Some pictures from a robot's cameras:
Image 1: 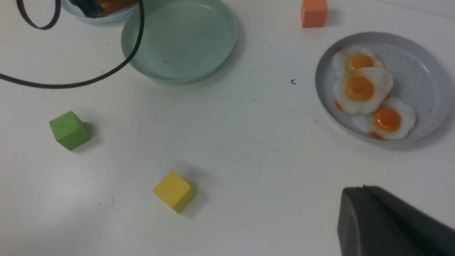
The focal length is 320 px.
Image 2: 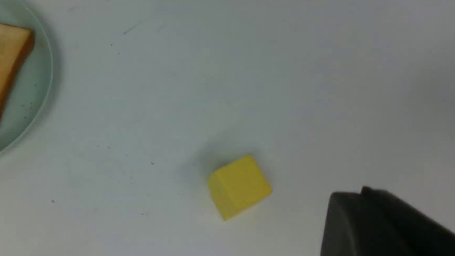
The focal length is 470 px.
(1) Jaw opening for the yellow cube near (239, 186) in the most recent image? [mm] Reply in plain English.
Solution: A gripper closing on the yellow cube near (239, 186) in the most recent image needs an opening of about 45 millimeters.
